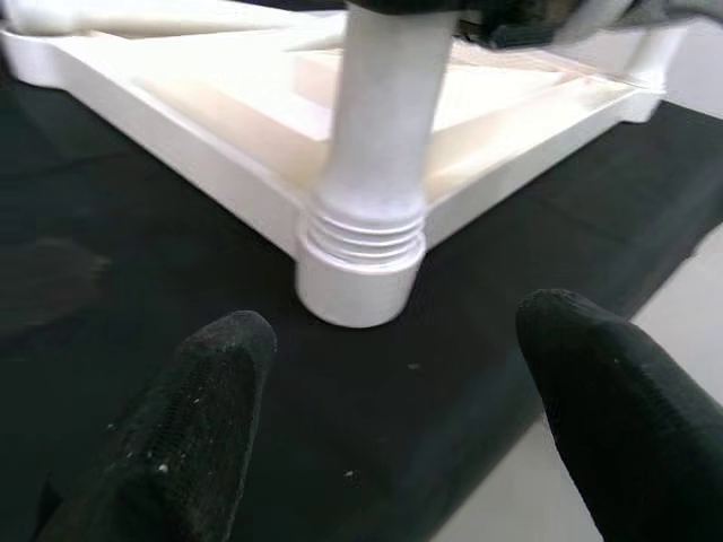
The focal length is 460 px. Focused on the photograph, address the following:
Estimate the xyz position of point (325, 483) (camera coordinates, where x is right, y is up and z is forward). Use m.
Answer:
(-0.014, -0.084, 0.180)

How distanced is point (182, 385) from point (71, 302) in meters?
0.191

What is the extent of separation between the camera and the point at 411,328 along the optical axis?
0.241 metres

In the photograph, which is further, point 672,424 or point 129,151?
point 129,151

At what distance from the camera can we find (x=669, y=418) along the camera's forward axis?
61 millimetres

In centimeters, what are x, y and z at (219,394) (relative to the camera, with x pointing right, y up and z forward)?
(-2.2, -2.0, 7.2)

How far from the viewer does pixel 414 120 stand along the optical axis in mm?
162

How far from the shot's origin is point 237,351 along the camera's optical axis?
0.267 feet

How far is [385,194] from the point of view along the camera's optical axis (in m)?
0.179

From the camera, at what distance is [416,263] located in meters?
0.213

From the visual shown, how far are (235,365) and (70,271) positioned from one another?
0.201 m

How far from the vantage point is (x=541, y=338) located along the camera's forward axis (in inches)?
3.44

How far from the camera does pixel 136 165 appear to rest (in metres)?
0.303

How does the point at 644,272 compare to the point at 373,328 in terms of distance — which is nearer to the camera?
the point at 373,328

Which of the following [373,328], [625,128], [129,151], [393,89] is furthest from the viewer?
[625,128]

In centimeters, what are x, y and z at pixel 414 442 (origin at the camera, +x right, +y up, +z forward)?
(2.2, -7.5, 20.0)

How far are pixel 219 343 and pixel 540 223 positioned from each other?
31.6 centimetres

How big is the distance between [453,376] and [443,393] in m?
0.012

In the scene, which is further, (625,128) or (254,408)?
(625,128)

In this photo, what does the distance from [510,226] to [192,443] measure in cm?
30.6

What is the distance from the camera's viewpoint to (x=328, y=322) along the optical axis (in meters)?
0.229

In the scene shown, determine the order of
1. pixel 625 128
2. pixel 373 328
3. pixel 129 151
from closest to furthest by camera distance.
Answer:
pixel 373 328 → pixel 129 151 → pixel 625 128

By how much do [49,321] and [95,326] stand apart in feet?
0.068
